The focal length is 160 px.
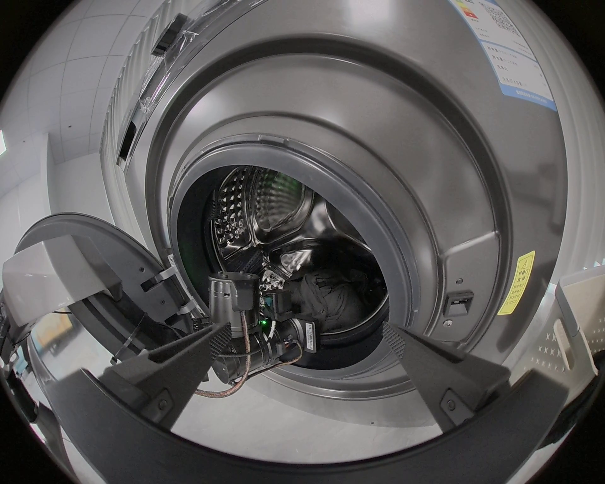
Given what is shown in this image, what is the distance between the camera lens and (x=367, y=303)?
1.062 ft

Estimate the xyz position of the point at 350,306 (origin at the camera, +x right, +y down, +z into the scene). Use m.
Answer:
(0.102, 0.141, 0.331)

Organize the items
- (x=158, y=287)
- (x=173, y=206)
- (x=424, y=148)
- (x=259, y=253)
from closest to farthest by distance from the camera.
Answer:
(x=424, y=148) → (x=173, y=206) → (x=158, y=287) → (x=259, y=253)

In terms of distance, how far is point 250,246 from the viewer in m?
0.545

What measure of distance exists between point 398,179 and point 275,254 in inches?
19.73

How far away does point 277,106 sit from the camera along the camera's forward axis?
0.296 ft

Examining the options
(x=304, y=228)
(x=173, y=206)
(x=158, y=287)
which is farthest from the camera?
(x=304, y=228)

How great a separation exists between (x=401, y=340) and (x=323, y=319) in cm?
25.3

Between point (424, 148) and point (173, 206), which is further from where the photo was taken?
point (173, 206)

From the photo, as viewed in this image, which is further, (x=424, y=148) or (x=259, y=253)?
(x=259, y=253)

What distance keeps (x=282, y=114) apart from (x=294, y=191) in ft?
1.126

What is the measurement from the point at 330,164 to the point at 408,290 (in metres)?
0.104

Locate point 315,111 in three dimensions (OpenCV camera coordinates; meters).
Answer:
(0.008, -0.081, 0.084)

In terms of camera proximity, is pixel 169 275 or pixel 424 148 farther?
pixel 169 275

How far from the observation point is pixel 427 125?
0.205ft

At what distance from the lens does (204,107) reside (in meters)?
0.108

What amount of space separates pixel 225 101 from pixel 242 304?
187 mm

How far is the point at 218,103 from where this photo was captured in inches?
4.00

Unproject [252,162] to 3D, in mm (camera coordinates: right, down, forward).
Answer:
(-37, -58, 110)

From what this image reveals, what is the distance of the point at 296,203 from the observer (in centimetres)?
44.0

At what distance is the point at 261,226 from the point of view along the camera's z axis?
52.8 cm

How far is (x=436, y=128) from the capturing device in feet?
0.199

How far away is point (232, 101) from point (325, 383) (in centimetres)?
37.5
